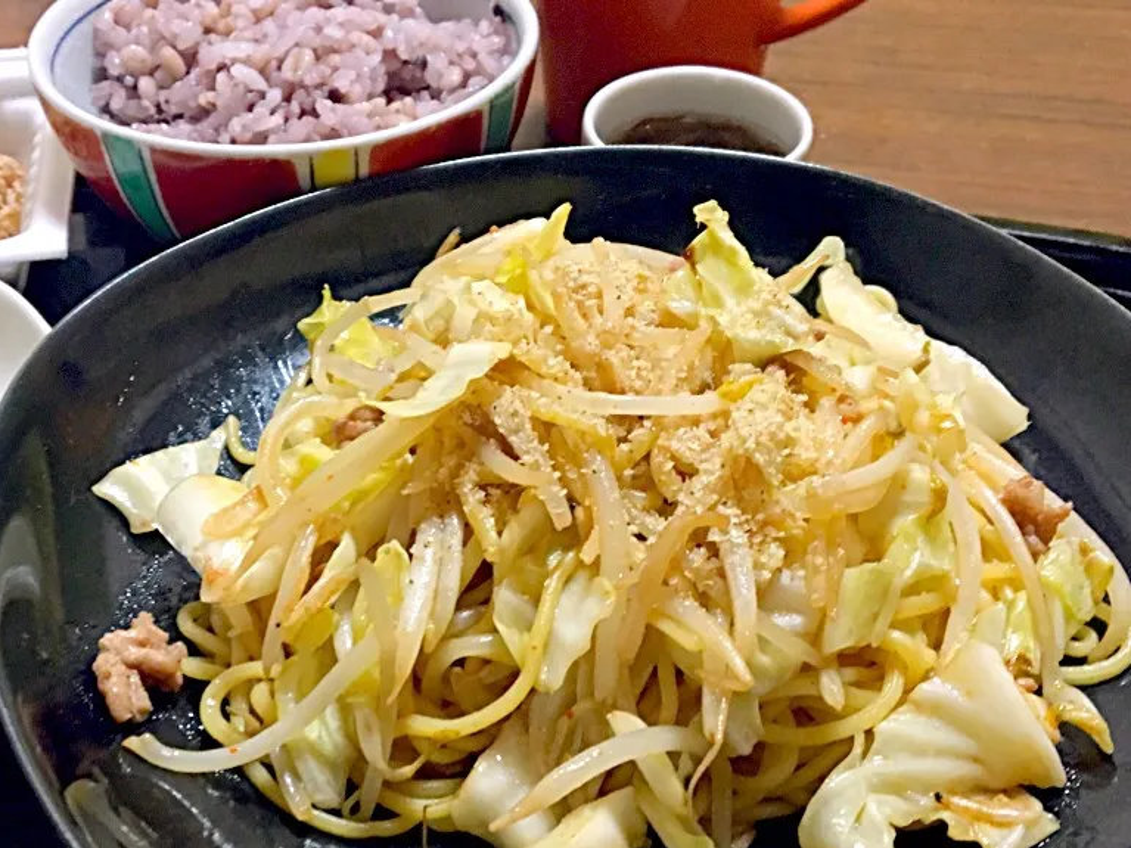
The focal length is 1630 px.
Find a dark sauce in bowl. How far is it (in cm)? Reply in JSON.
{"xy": [699, 134], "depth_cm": 42.8}
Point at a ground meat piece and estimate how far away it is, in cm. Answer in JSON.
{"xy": [137, 667], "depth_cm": 32.0}
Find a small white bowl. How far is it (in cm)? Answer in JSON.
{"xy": [699, 101], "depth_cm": 42.7}
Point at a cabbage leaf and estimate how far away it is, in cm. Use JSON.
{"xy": [937, 776], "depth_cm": 30.3}
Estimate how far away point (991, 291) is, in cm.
36.8
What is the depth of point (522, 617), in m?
0.312
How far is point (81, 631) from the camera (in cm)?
32.7
